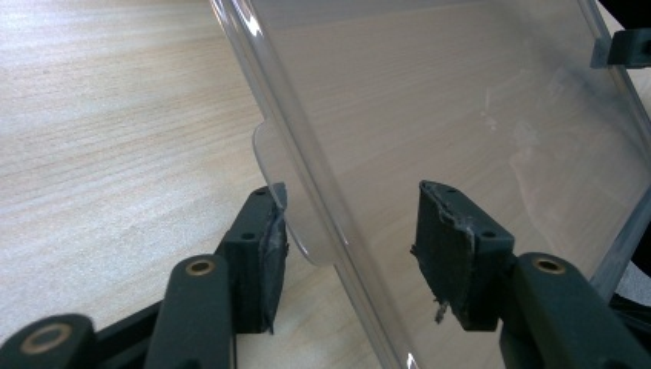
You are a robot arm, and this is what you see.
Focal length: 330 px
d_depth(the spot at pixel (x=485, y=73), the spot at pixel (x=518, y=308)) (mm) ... 177
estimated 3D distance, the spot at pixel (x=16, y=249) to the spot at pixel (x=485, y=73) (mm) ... 271
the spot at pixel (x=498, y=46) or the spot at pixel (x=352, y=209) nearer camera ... spot at pixel (x=352, y=209)
